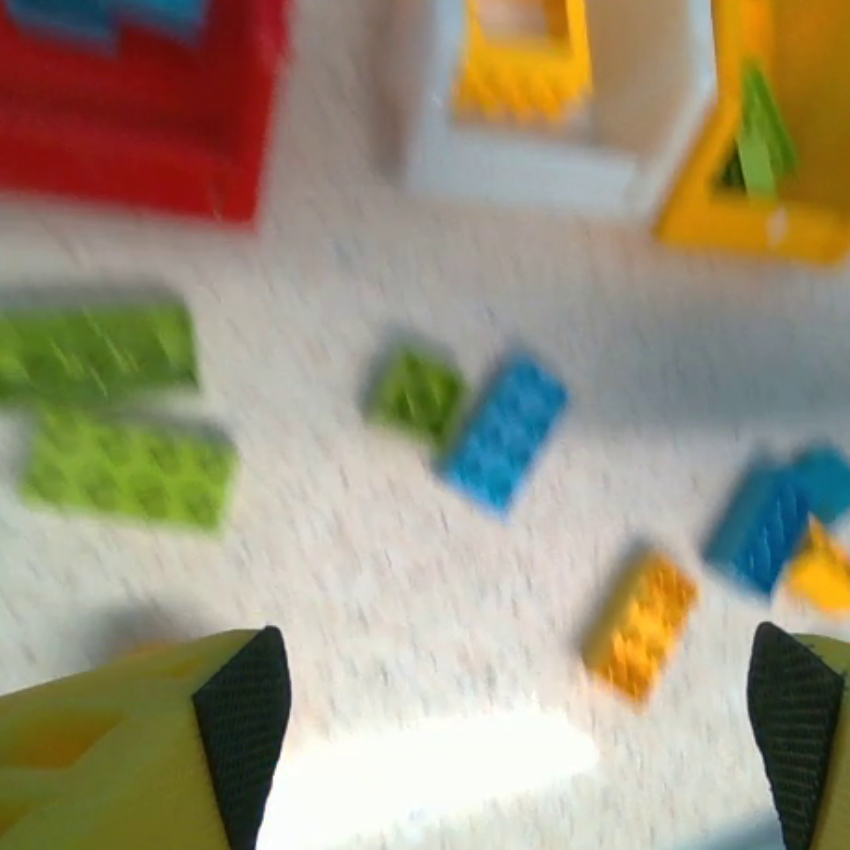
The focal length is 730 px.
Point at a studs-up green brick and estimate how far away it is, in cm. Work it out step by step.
Location: (149, 474)
Edge pixels: (121, 514), (139, 425)
Size in the image = √((139 - 121)² + (514 - 425)²) = 91 px
Actual size ≈ 3.0 cm
Depth = focal length × actual size / size in the image = 730 × 3.0 / 91 = 24.1 cm
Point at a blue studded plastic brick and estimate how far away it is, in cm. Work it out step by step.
Location: (503, 437)
Edge pixels: (469, 496), (546, 373)
Size in the image = √((546 - 469)² + (496 - 373)²) = 145 px
Actual size ≈ 6.3 cm
Depth = focal length × actual size / size in the image = 730 × 6.3 / 145 = 31.7 cm
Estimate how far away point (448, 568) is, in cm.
30.9
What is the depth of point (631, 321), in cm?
36.0
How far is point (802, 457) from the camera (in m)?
0.399
